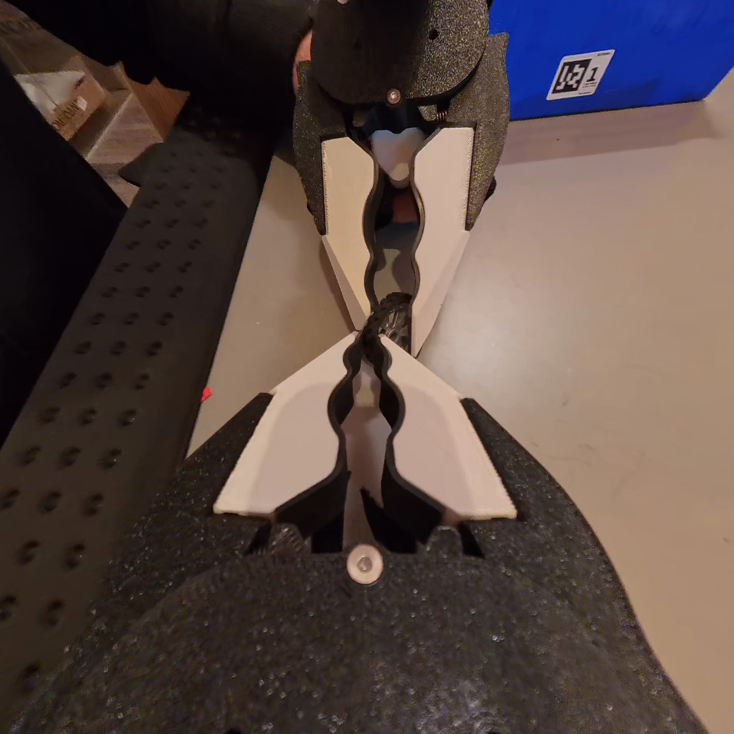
Looking through the camera, the blue panel near [635, 47] is about 0.241 m away.
The silvery spoked hub near [395, 323] has a depth from the camera of 0.150 m.
Of pixel [316, 17] and pixel [660, 273], the one sitting further away is pixel [660, 273].
The z-distance from the camera to pixel [643, 108] is 0.284 m.
Relative to the camera, pixel [46, 493] sits at a depth of 0.156 m.
The distance from the camera to pixel [573, 525] comes out to 0.061 m.
